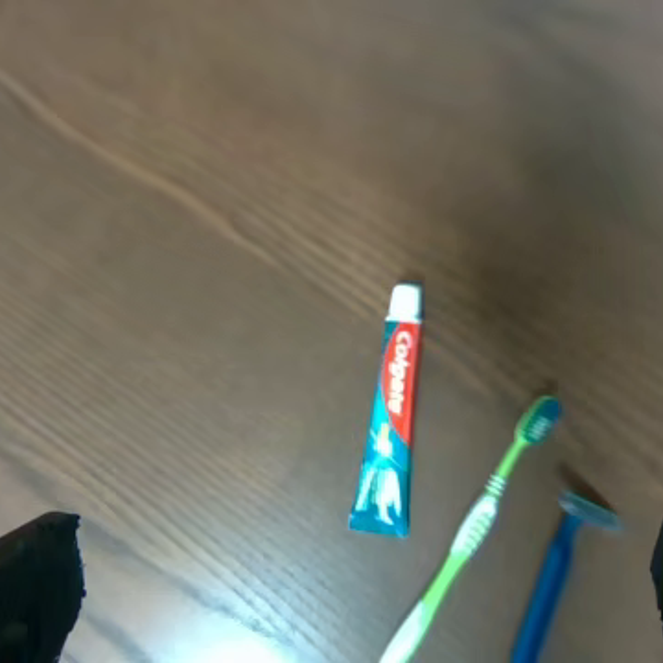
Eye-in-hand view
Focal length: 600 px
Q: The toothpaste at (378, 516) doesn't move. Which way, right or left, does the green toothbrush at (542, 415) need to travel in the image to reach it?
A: left
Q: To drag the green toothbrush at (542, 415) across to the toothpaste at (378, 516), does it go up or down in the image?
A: down
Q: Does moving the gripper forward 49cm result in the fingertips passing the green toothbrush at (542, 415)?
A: Yep
